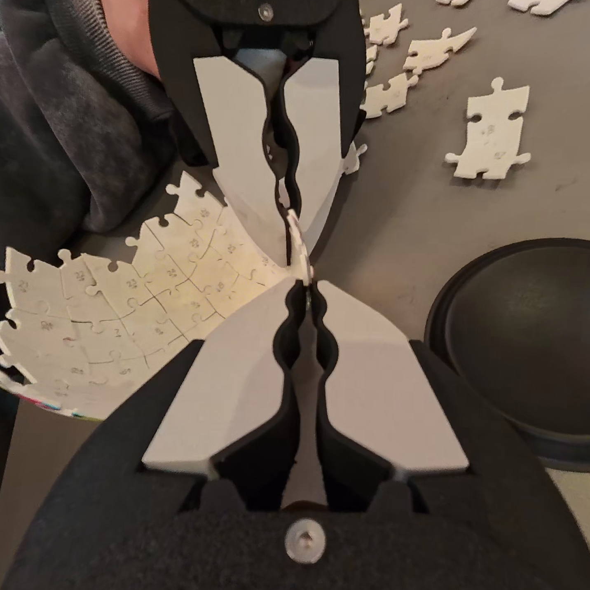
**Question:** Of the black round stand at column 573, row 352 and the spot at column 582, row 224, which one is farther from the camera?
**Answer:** The spot at column 582, row 224.

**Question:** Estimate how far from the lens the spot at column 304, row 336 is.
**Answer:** 0.179 m.

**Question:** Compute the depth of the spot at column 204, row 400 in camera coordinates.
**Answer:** 0.076 m.

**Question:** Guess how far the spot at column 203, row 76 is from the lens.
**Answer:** 0.141 m.

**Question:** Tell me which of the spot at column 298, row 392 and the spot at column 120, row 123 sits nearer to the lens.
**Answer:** The spot at column 298, row 392.

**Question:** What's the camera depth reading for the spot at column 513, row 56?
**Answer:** 0.188 m.

